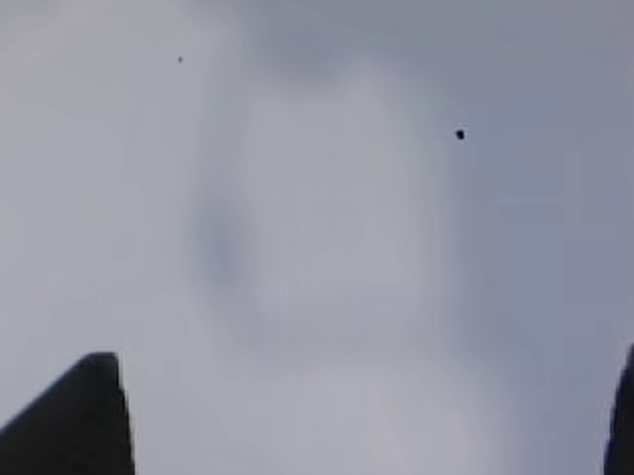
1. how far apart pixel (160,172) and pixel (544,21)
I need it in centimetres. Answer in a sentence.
The distance separating pixel (160,172) and pixel (544,21) is roughly 13.4 cm.
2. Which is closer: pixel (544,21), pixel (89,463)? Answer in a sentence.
Of pixel (544,21) and pixel (89,463), the shallower in depth is pixel (89,463).
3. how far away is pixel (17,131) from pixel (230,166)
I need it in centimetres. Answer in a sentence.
Between pixel (230,166) and pixel (17,131), the distance is 7.1 cm.
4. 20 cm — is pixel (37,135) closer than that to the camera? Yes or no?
no
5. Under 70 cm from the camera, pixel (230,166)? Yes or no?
yes
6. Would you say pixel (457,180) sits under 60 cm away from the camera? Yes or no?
yes
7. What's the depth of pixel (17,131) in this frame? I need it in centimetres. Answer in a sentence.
In camera coordinates, pixel (17,131) has a depth of 32.9 cm.
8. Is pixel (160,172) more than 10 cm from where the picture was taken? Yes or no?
yes
